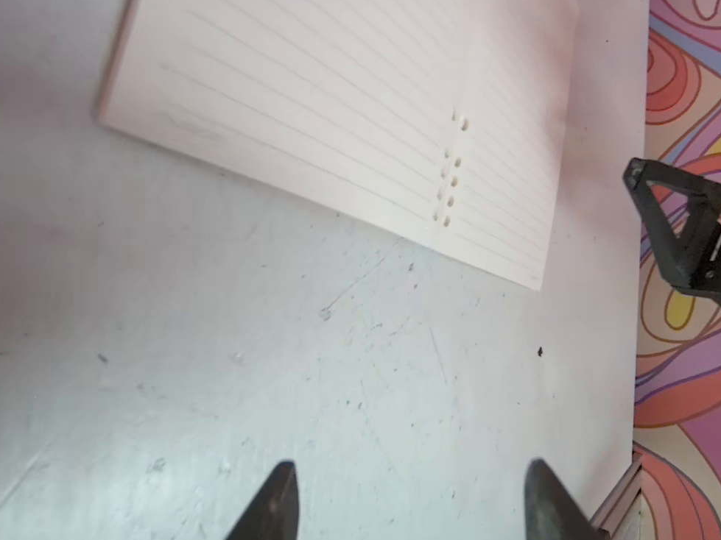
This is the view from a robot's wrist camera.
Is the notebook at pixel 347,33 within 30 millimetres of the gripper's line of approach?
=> No.
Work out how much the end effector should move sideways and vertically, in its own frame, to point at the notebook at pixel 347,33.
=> Left 22 millimetres; up 59 millimetres.
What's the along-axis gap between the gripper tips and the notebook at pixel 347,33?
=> 131 millimetres.
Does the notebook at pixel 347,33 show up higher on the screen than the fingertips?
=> Yes.
